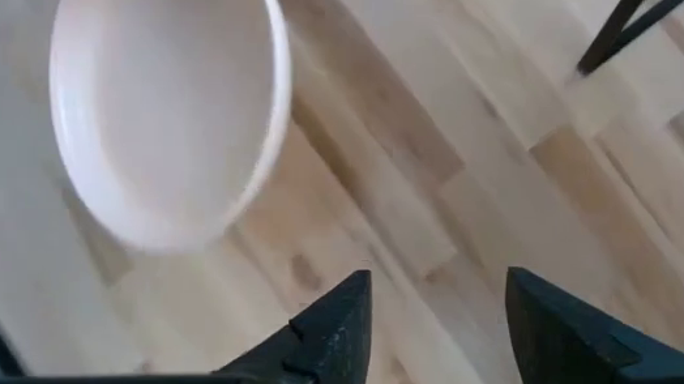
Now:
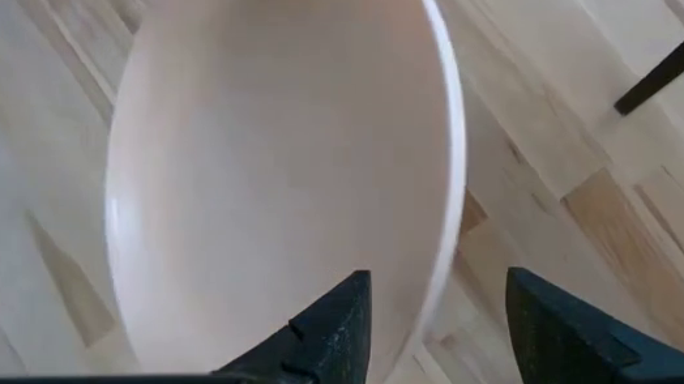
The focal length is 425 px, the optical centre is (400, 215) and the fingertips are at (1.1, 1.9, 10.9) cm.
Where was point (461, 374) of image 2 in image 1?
[444, 308]
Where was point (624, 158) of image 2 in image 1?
[585, 114]
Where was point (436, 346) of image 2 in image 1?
[422, 284]
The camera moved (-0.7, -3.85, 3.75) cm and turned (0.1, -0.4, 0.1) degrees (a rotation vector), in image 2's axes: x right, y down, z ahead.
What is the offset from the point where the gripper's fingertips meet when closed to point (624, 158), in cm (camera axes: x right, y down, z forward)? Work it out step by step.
In image 1: (585, 114)
Lens distortion: small
With the camera's turn undone = (585, 114) rotated by (-0.1, 0.4, -0.1) degrees = (588, 114)
Shift in y = 114 - 158 = -44 px
Pixels from centre = 114 - 215 = -101 px
Depth = (focal length · move down - pixels from centre · move ahead) / shift = (425 · (-3.85) - (-101) · 3.75) / (-44) = (-1636.25 - (-378.75)) / (-44) = -1257.5 / (-44) = 28.6 cm
Right of the camera = (x - centre x) · depth / focal length = (624 - 400) · 28.6 / 425 = 15.1 cm
Down from the camera = (y - centre y) · depth / focal length = (158 - 215) · 28.6 / 425 = -3.8 cm
From the fingertips = (right, down, depth) - fingertips = (15.1, -3.8, 28.6) - (1.1, 1.9, 10.9) = (14.0, -5.7, 17.7) cm
Between the fingers? no
